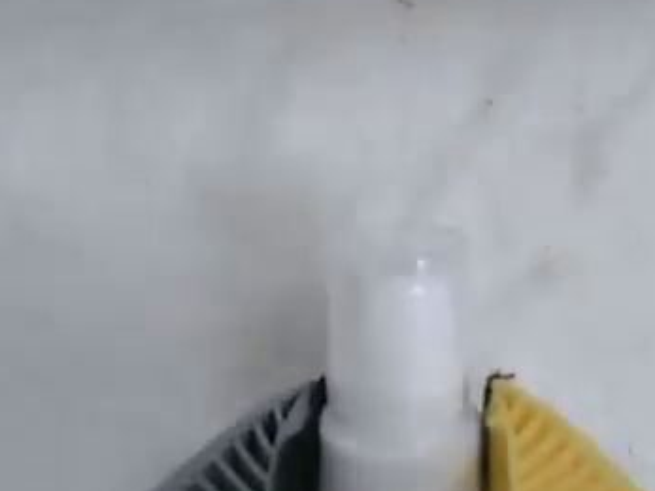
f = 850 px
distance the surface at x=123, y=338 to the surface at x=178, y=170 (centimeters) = 3.4
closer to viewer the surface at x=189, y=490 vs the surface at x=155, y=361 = surface at x=189, y=490
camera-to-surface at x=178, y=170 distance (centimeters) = 16.7
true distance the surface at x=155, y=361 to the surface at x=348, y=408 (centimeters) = 5.3
